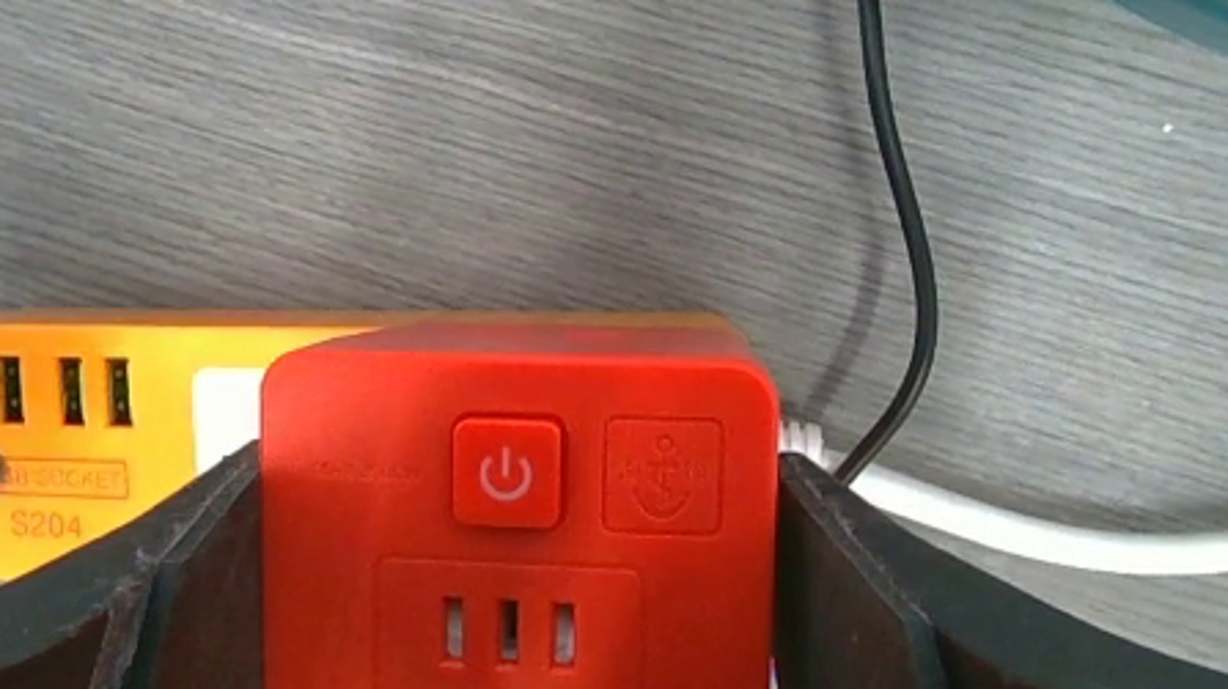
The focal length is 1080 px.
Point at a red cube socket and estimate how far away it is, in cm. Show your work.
Position in the image: (523, 514)
Endpoints: (265, 595), (770, 595)
Size in the image = 770 − 265 = 505 px
Physical size ≈ 5.7 cm
Depth = focal length × physical size / size in the image = 1080 × 5.7 / 505 = 12.2 cm
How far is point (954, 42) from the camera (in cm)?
18.8
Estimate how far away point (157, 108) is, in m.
0.215
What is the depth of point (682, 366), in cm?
11.6
